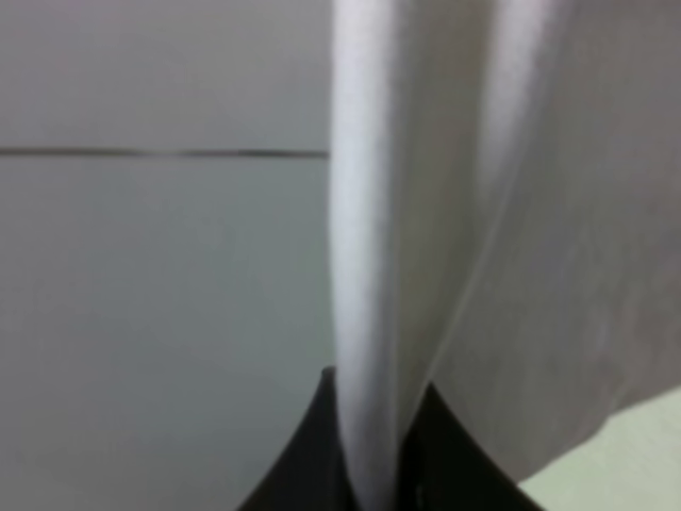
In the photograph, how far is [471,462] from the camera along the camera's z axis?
0.293ft

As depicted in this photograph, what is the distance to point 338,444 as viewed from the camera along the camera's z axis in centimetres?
9.4

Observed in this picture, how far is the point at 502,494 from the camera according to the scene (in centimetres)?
8.2

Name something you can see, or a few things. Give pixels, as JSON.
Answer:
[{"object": "white cloth", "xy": [367, 266]}]

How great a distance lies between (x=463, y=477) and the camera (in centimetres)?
8.6

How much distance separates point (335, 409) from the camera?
0.338 ft

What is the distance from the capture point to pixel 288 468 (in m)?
0.089

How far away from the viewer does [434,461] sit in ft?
0.294

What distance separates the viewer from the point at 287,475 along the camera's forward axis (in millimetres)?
87
